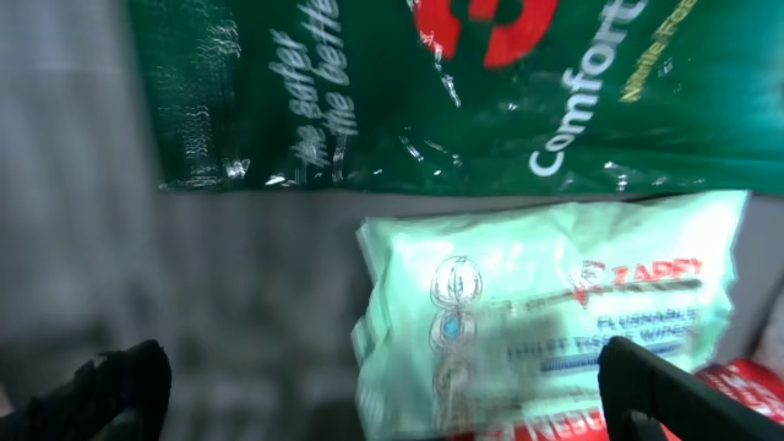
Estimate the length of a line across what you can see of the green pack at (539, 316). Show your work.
True size ≈ 12.4 cm
Opposite edges: (352, 332), (729, 301)
Size in the image = √((729 - 352)² + (332 - 301)²) = 378 px
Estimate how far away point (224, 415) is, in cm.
13.8
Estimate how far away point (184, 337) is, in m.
0.13
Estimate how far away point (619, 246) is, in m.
0.12
